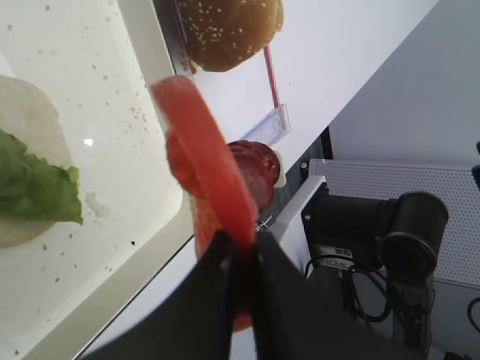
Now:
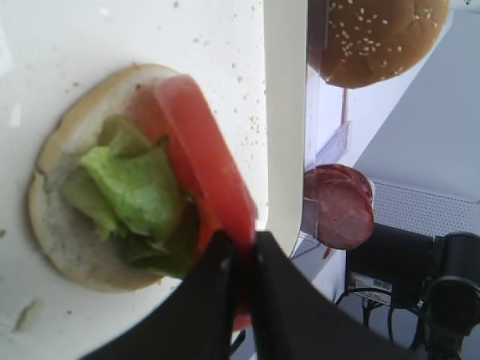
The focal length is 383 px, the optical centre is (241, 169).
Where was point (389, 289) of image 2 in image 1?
[350, 256]
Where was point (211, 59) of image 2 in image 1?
[63, 64]
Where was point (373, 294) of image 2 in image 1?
[339, 262]
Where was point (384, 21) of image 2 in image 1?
[219, 10]
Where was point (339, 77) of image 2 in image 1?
[209, 63]
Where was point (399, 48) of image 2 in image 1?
[240, 30]
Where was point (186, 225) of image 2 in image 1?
[1, 185]
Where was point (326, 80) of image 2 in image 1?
[202, 67]
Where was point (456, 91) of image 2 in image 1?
[459, 61]
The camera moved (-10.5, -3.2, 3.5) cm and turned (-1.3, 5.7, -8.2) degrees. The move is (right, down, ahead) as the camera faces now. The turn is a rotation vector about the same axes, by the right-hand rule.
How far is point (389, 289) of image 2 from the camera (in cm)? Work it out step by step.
In image 1: (350, 256)
Lens distortion: small
Corrected for the turn = (350, 256) rotated by (1.3, -5.7, 8.2) degrees = (297, 257)
Disparity in x = 297 - 389 = -92 px
Pixels from centre = 297 - 241 = 56 px
Depth = (focal length × move right - pixels from centre × move ahead) / disparity = (383 × (-10.5) - 56 × 3.5) / (-92) = (-4021.5 - 196) / (-92) = -4217.5 / (-92) = 45.8 cm
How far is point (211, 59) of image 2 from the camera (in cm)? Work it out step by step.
In image 1: (63, 64)
Lens distortion: small
Corrected for the turn = (63, 64) rotated by (1.3, -5.7, 8.2) degrees = (32, 20)
Disparity in x = 32 - 211 = -179 px
Pixels from centre = 32 - 241 = -209 px
Depth = (focal length × move right - pixels from centre × move ahead) / disparity = (383 × (-10.5) - (-209) × 3.5) / (-179) = (-4021.5 - (-731.5)) / (-179) = -3290 / (-179) = 18.4 cm
